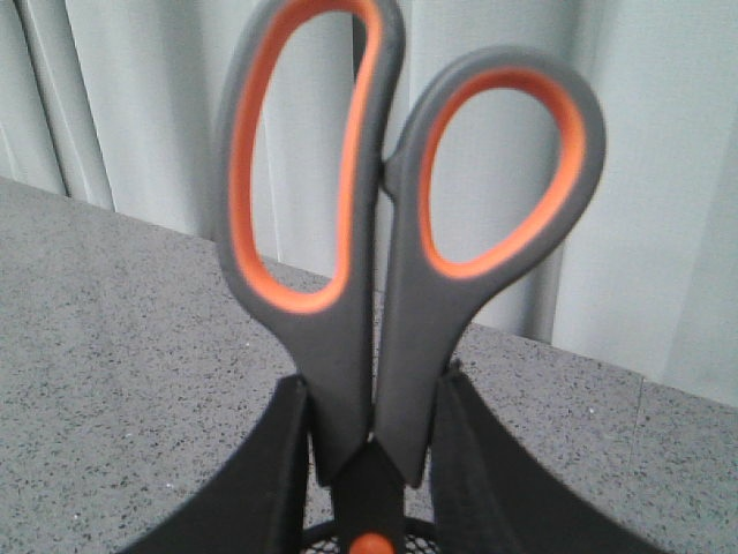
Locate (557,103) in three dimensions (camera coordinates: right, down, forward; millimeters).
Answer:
(35, -31, 108)

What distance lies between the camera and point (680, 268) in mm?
330

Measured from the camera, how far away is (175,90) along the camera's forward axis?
0.472m

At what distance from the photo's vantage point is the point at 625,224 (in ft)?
1.110

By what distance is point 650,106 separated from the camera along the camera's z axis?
0.996 feet

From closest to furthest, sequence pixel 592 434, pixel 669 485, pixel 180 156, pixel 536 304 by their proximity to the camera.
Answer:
pixel 669 485 < pixel 592 434 < pixel 536 304 < pixel 180 156

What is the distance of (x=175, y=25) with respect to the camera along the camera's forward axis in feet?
1.490

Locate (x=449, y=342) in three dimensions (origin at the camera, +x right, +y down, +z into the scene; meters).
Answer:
(0.014, 0.014, 0.105)

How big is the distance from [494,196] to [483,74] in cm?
28.2

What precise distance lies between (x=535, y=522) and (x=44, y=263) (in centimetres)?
49.6

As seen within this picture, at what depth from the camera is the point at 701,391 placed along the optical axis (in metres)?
0.364

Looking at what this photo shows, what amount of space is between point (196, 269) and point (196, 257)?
0.020m

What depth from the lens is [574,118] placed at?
0.108m

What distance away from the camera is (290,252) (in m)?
0.477

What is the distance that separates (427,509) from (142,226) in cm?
38.1

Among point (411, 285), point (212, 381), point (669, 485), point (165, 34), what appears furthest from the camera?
point (165, 34)

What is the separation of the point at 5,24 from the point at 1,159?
15.8 centimetres

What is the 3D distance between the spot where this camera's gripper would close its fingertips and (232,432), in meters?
0.227

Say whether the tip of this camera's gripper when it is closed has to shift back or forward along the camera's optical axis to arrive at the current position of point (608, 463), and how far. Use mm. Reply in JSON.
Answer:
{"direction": "forward", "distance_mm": 195}

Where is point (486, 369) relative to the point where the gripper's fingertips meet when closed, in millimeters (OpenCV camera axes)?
(74, 38, 257)

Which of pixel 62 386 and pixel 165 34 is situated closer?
pixel 62 386

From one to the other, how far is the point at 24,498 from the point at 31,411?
0.208 ft

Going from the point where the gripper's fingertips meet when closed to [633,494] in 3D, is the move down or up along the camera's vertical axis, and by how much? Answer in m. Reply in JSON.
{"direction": "down", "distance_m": 0.087}

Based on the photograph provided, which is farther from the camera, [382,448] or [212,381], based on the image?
[212,381]

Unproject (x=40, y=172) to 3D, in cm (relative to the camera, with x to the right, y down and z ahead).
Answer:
(-34.2, -9.5, 58.7)

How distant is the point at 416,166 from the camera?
0.102m

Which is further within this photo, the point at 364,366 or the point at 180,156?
the point at 180,156
